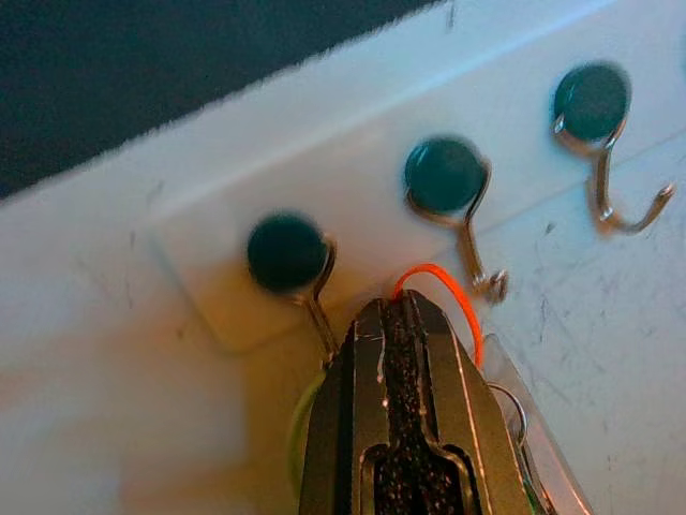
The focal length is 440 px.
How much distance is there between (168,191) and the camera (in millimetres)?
113

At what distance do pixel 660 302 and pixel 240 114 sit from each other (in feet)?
0.486

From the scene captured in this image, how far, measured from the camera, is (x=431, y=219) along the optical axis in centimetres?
12.0

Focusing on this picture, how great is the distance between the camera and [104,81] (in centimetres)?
10.9

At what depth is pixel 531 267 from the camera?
133 mm

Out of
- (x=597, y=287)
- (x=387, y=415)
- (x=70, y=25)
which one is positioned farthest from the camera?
(x=597, y=287)

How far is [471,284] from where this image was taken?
0.129 meters

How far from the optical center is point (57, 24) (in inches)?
4.19

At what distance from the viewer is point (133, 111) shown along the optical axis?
11.1cm

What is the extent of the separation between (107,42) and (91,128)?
0.022 metres

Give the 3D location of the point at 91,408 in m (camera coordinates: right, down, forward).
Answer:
(-0.071, 0.043, 0.122)

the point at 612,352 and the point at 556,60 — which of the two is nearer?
the point at 556,60

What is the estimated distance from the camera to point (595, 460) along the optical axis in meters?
0.159

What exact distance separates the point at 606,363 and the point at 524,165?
78mm

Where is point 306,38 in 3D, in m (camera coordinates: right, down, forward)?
(-0.010, -0.056, 0.112)

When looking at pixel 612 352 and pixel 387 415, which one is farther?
pixel 612 352

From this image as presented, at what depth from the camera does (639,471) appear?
0.542 feet

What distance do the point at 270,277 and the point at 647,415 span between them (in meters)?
0.147

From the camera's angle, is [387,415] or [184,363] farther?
[184,363]

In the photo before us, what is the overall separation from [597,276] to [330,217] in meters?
0.089

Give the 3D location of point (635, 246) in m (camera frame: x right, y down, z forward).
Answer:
(0.092, -0.003, 0.138)

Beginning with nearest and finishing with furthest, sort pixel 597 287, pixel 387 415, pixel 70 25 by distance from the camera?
pixel 387 415
pixel 70 25
pixel 597 287

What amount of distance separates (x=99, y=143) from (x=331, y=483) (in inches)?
3.90
